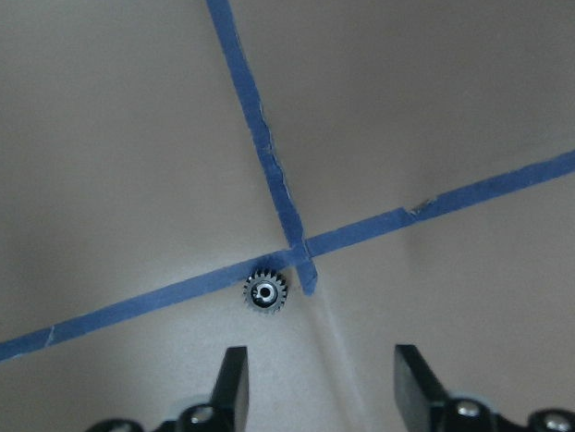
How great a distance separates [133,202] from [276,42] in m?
0.106

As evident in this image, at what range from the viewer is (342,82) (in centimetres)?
20.5

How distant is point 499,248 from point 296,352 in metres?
0.115

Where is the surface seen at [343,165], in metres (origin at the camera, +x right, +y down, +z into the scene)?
(0.027, -0.025, 0.210)

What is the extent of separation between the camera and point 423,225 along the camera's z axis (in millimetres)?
212

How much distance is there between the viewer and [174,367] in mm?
227

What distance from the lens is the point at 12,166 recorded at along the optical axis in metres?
0.218

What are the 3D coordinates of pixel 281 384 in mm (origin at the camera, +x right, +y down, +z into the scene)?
(-3, 88, 226)

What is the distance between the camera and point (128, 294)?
0.224 meters

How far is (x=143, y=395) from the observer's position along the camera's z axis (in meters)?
0.230

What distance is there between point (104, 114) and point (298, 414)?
183mm

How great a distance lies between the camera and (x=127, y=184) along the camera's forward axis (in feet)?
0.710

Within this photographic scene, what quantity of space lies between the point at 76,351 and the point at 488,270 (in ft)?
0.713

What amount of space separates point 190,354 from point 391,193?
13.3cm

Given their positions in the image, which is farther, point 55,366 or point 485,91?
point 55,366

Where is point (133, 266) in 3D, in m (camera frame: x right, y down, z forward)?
(-0.079, 0.026, 0.222)

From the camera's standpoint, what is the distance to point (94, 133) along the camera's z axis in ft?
0.702

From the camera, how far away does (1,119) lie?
21.5 cm

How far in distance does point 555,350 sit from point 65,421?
262mm

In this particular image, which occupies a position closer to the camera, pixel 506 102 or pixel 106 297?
pixel 506 102
